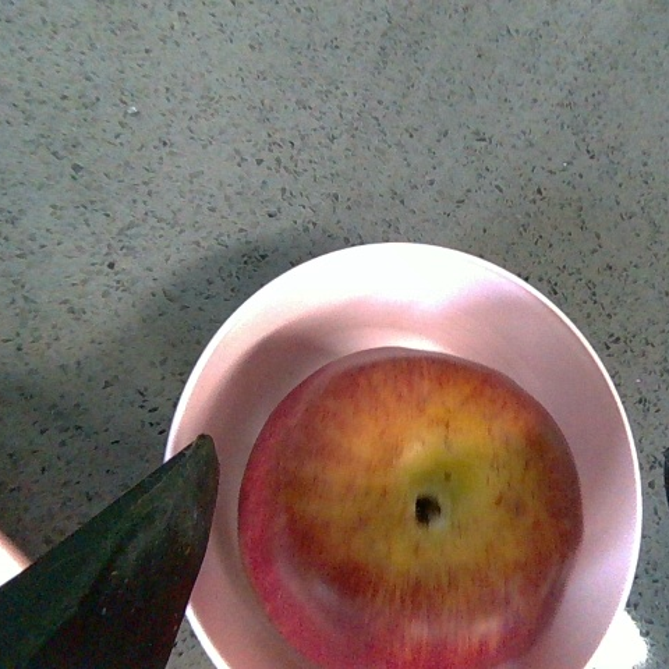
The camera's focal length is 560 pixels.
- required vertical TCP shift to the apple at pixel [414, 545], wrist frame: Down: 0.9 centimeters
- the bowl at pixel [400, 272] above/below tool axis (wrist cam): Up: 1.4 centimeters
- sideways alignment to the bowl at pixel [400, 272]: Left: 0.5 centimeters
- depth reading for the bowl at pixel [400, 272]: 14.2 centimeters
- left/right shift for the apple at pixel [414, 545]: Left: 0.4 centimeters
